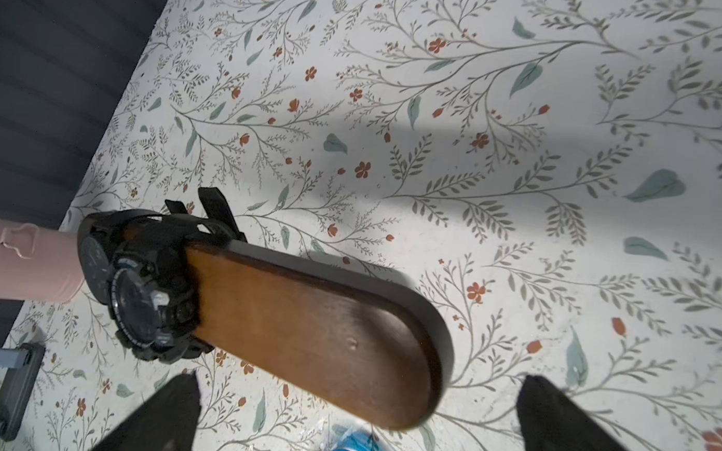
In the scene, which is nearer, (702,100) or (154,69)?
(702,100)

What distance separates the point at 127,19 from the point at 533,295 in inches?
30.52

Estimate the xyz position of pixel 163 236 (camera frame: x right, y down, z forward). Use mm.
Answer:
(-97, 5, 173)

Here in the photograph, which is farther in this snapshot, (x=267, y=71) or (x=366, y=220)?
(x=267, y=71)

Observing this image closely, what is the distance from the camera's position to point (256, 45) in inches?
17.65

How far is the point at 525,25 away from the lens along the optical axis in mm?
289

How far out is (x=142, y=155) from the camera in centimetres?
50.7

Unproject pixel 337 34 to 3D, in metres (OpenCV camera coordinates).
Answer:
(-0.028, -0.205, 0.387)

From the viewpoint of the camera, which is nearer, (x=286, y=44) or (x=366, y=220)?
(x=366, y=220)

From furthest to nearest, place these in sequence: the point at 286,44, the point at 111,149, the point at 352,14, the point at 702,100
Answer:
the point at 111,149 → the point at 286,44 → the point at 352,14 → the point at 702,100

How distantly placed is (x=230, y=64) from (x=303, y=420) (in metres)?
0.414

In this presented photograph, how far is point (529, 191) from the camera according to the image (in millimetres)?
261

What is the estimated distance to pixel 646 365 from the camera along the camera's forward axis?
212 mm

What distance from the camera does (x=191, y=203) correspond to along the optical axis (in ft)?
1.413

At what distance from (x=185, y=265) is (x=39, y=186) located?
0.617 m

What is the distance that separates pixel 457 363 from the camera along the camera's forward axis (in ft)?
0.847

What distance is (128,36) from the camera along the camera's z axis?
626 millimetres

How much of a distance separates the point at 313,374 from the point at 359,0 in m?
0.382

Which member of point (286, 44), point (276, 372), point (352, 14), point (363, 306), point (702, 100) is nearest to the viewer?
point (363, 306)

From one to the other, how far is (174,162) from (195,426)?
442 millimetres

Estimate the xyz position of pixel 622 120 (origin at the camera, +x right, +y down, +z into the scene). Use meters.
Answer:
(0.186, -0.070, 0.243)

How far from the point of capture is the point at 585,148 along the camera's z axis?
9.83 inches

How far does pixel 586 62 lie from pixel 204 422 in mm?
442
